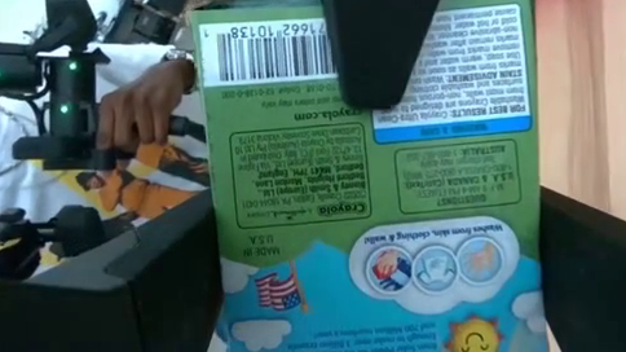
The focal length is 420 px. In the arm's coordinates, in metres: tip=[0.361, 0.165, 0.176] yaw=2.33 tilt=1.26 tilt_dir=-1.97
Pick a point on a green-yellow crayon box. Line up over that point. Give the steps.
Green-yellow crayon box: pixel (375, 203)
Spot straight below the gripper: (370, 192)
Error right in the picture ≈ 0.015 m
Error up in the picture ≈ -0.014 m
Picture right, in the arm's axes = (cos(yaw), sin(yaw)) = (cos(2.33), sin(2.33)) = (-0.688, 0.725)
Picture up, in the arm's axes = (-sin(yaw), cos(yaw)) = (-0.725, -0.688)
Move = error right × picture right + error up × picture up = 0.015 × (-0.688, 0.725) + (-0.014) × (-0.725, -0.688) = (0.000, 0.021) m
New position = tip + move = (0.361, 0.165) + (0.000, 0.021) = (0.361, 0.186) m
Distance to move = √(0.000² + 0.021²) = 0.021 m
Lined up already (within 0.02 m)? 0.021 ≥ 0.02, so no
